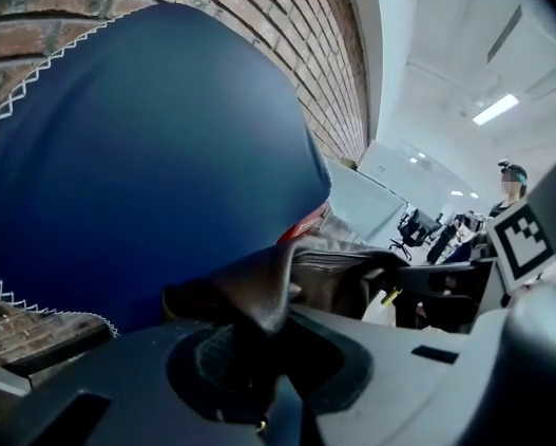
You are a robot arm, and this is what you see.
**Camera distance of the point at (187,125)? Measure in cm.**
11.3

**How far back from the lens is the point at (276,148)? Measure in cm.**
23.2

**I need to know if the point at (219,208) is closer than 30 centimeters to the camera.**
Yes

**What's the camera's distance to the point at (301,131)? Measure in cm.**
27.2

